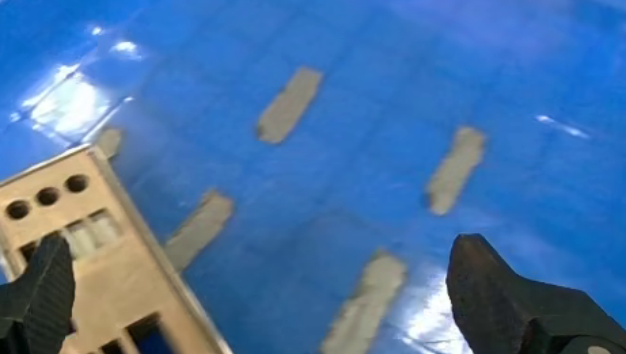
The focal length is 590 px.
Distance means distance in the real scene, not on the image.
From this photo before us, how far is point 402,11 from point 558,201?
0.109 meters

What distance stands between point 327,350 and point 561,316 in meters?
0.074

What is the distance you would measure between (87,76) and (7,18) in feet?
0.166

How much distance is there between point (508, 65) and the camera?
263 millimetres

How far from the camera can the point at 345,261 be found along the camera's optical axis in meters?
0.198

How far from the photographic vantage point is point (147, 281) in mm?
165

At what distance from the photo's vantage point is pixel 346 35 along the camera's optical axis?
26.3cm

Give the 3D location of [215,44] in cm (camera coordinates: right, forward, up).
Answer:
(-4.2, 25.0, 5.6)

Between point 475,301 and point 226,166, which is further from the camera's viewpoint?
point 226,166

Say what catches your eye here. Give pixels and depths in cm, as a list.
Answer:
- tray floor (526, 46): 27.1 cm

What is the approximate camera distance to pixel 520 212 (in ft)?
0.715

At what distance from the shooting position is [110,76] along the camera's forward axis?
0.757ft

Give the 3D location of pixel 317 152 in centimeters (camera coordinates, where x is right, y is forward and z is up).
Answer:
(0.1, 22.3, 0.9)

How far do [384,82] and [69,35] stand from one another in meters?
0.132

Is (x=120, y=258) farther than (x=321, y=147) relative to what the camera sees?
No

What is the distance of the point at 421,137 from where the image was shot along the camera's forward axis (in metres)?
0.234

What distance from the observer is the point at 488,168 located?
0.228 m
